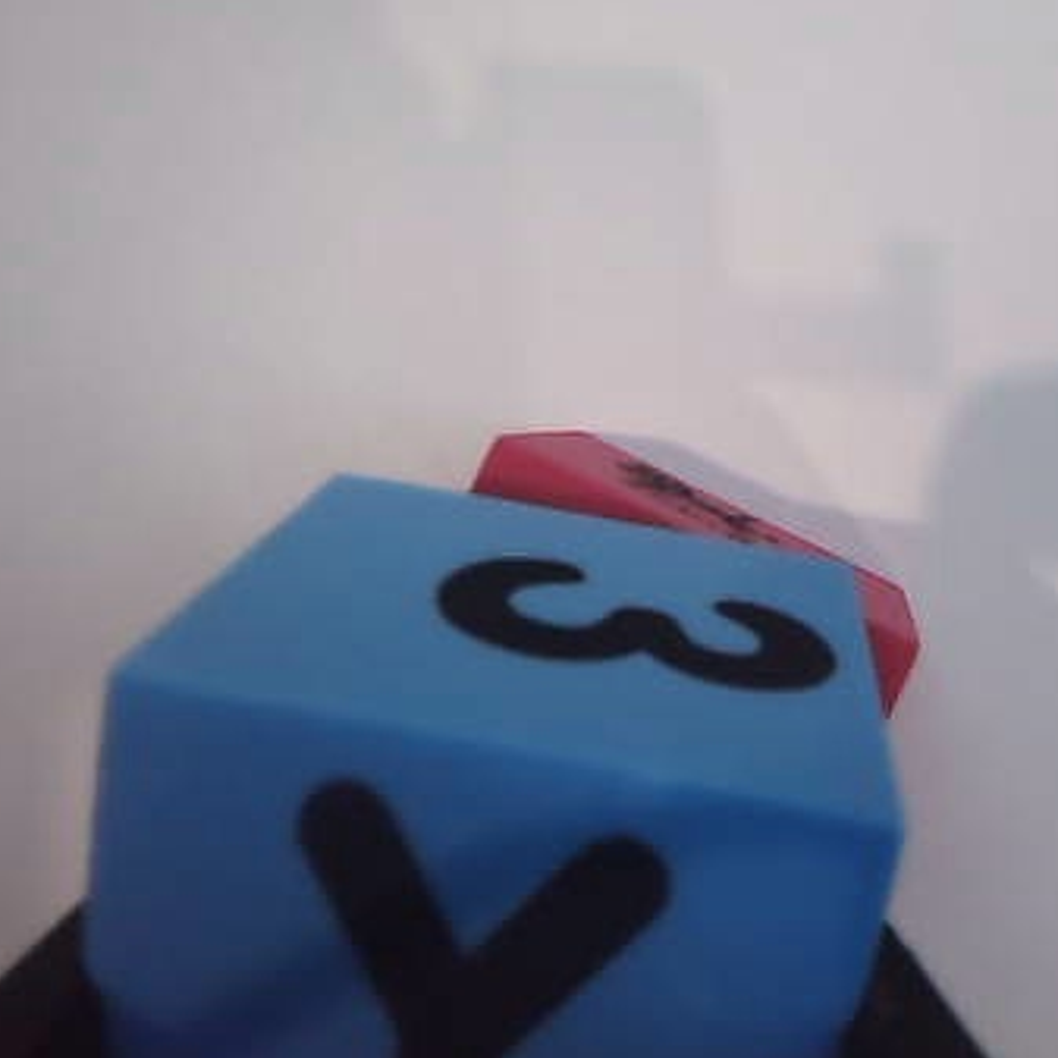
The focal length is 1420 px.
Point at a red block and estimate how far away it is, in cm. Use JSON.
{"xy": [579, 472], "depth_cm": 17.3}
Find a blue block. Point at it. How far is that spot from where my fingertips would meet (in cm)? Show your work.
Where the fingertips would meet: pixel (487, 943), depth ≈ 9.6 cm
Blue block: pixel (500, 824), depth ≈ 9.3 cm
Forward = object depth - fingertip depth = 9.3 - 9.6 = -0.3 cm
Right of the fingertips ≈ 0.1 cm
Down from the fingertips ≈ -0.9 cm
Straight-line distance = √(forward² + right² + down²) = √((-0.3)² + 0.1² + (-0.9)²) = 1.0 cm
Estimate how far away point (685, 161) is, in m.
0.205
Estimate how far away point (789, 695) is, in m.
0.105
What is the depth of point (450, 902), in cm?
9.3
